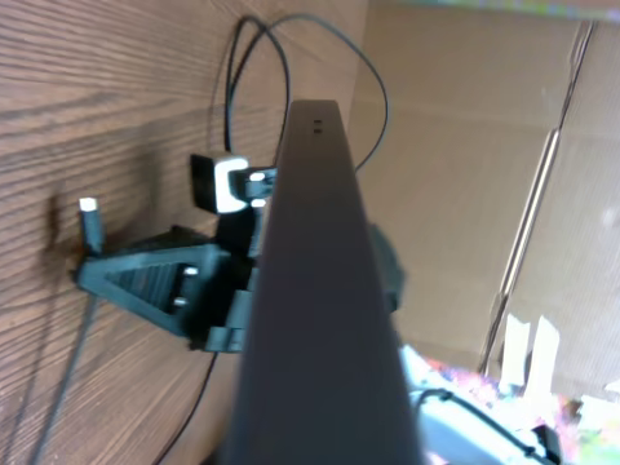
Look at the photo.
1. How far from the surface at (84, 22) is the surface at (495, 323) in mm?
1014
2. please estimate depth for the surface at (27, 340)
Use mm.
254
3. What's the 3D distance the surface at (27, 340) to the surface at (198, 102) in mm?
227
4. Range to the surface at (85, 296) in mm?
293
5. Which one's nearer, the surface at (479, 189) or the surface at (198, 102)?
surface at (198, 102)
